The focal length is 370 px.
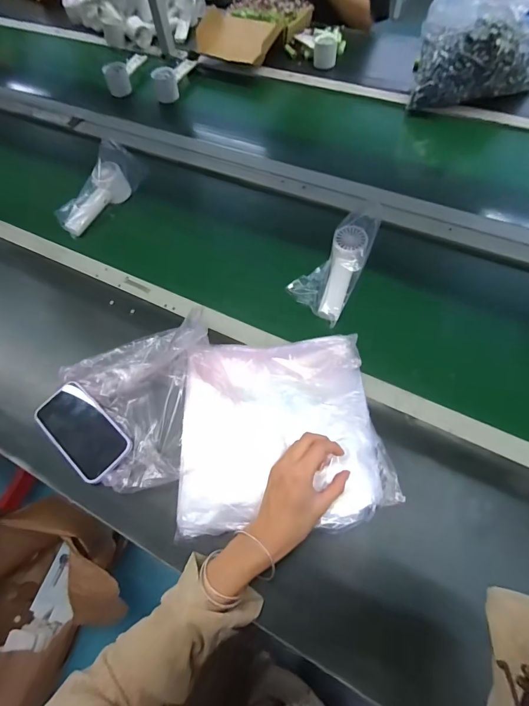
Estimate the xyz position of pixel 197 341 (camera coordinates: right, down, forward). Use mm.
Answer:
(-92, -16, 508)

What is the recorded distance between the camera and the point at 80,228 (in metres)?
0.709

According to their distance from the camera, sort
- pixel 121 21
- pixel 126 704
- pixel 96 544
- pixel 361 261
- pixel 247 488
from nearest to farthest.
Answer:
pixel 126 704, pixel 247 488, pixel 361 261, pixel 96 544, pixel 121 21

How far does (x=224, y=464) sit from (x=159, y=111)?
3.056ft

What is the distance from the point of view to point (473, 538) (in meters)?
0.432

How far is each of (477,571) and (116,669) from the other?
394mm

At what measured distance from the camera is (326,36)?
36.04 inches

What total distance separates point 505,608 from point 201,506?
340 millimetres

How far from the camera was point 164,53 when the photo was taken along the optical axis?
1.019 metres

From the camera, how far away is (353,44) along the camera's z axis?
114.6 cm

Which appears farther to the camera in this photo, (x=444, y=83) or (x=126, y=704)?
(x=444, y=83)

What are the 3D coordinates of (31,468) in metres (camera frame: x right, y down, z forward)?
(-0.338, 0.168, 0.533)

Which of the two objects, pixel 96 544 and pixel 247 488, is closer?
pixel 247 488

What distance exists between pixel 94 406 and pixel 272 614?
35.7cm

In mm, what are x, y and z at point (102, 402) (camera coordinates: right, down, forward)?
(-236, 73, 536)

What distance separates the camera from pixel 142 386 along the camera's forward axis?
53.0cm

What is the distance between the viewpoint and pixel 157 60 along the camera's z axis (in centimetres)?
102.3

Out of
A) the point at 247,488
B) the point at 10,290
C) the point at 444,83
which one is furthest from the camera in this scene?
the point at 444,83

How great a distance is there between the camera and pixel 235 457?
0.481 metres

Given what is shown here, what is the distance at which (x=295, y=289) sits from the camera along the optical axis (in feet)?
2.025

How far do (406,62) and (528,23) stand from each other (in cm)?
52.0

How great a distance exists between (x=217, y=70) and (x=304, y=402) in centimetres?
98.4

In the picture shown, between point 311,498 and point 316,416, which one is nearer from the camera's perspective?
point 311,498
